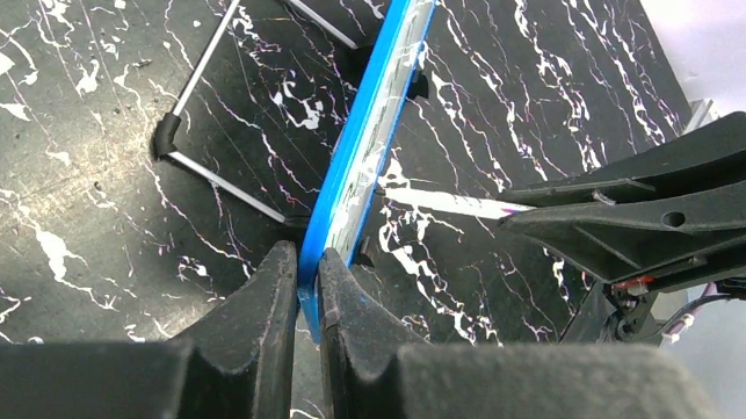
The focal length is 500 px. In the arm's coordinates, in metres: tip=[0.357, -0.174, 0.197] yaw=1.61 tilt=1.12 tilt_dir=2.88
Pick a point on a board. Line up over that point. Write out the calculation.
Board: at (341, 208)
Going straight down, the gripper lands at: (155, 264)
Error right in the image ≈ 0.007 m
Error up in the image ≈ 0.013 m
Image right, in the arm's axes = (cos(yaw), sin(yaw)) = (cos(1.61), sin(1.61)) = (-0.039, 0.999)
Image up, in the arm's axes = (-sin(yaw), cos(yaw)) = (-0.999, -0.039)
Move = error right × image right + error up × image up = 0.007 × (-0.039, 0.999) + 0.013 × (-0.999, -0.039) = (-0.013, 0.006) m
Goal = tip + move = (0.357, -0.174) + (-0.013, 0.006) = (0.344, -0.168) m
Length of the move = √((-0.013)² + 0.006²) = 0.014 m
Lined up already (within 0.02 m)? 0.014 < 0.02, so yes
